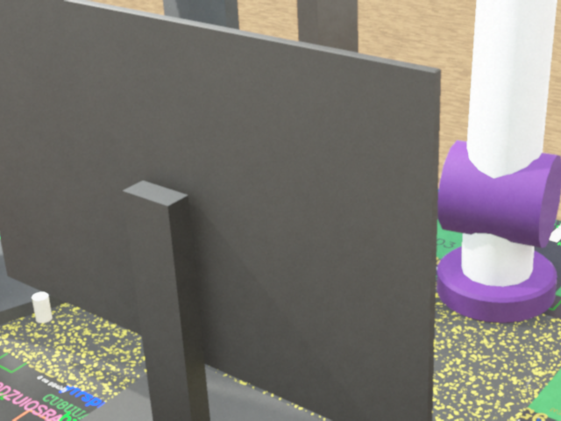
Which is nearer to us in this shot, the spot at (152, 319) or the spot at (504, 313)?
spot at (152, 319)
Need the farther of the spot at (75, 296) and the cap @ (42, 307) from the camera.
cap @ (42, 307)
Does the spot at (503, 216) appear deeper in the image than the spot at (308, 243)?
Yes
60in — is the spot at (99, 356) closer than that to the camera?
Yes
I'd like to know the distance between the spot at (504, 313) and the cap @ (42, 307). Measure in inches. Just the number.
21.6
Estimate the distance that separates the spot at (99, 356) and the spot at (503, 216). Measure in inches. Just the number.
19.1
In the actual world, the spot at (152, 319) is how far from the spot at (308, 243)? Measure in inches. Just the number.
8.0
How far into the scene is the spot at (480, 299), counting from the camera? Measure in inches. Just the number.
45.4
